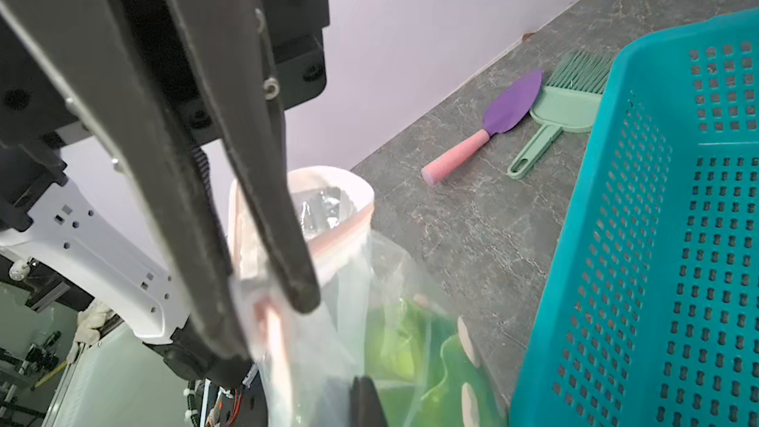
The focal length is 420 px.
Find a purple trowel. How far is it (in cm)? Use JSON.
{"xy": [511, 105], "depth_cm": 57.4}
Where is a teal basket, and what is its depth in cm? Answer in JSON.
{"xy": [721, 414], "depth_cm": 26.9}
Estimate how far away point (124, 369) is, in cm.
77.2
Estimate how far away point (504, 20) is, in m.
0.680
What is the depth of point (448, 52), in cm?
69.6
